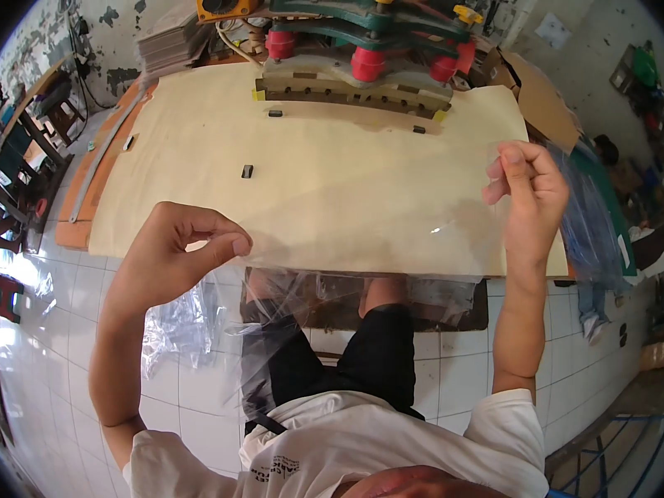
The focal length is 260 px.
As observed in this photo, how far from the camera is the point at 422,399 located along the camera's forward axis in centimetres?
105.1

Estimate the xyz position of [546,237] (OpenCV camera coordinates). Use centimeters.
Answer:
(19.3, -1.2, 17.2)

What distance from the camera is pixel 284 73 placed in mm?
286

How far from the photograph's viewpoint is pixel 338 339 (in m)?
1.12

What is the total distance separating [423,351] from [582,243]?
2.975ft

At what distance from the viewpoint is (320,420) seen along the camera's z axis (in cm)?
38.9

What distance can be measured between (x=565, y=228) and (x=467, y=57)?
0.50 metres

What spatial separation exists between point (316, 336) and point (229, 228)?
1.00 meters

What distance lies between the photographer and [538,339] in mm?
246

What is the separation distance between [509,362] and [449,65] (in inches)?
17.09

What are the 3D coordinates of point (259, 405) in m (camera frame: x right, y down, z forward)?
(-0.140, 0.297, 0.411)

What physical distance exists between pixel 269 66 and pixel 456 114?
42.9 cm

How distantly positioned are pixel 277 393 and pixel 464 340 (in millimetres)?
1050

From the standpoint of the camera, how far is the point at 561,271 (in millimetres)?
367

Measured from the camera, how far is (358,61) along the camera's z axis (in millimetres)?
243

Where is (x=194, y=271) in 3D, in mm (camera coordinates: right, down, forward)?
(-103, 16, 174)

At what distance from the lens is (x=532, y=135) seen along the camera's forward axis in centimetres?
43.8

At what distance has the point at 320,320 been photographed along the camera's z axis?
112.8 centimetres
